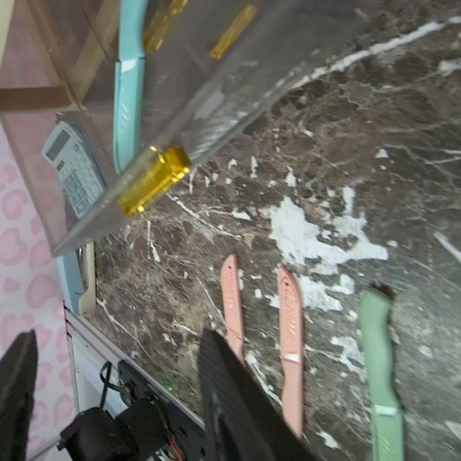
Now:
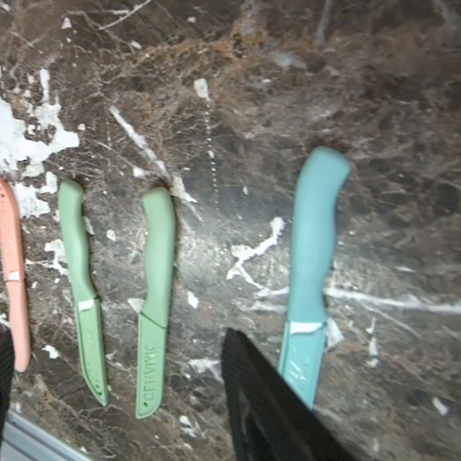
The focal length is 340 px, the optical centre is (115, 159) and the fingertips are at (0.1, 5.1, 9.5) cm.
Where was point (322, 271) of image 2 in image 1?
out of view
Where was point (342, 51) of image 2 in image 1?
out of view
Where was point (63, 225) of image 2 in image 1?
[362, 328]
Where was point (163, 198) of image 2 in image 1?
out of view
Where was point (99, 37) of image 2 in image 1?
[425, 170]
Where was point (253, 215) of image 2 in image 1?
out of view
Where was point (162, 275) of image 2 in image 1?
out of view
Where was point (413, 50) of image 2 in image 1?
out of view
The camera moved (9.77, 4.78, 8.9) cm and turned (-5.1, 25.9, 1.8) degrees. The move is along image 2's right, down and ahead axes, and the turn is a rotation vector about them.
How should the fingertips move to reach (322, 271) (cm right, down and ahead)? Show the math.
Match in image 1: out of view, so can't triangulate
Estimated depth ≈ 16.8 cm
Right of the camera ≈ 10.2 cm
Down from the camera ≈ 5.2 cm
Offset = (right, down, depth) - fingertips = (10.2, 5.2, 16.8) - (0.1, 5.1, 9.5) = (10.1, 0.1, 7.3) cm
Between the fingers? no
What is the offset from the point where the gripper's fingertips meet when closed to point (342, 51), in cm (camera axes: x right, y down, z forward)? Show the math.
Match in image 1: out of view, so can't triangulate
Estimated depth ≈ 15.1 cm
Right of the camera ≈ 10.1 cm
Down from the camera ≈ -4.5 cm
Offset = (right, down, depth) - fingertips = (10.1, -4.5, 15.1) - (0.1, 5.1, 9.5) = (10.0, -9.6, 5.6) cm
Between the fingers? no
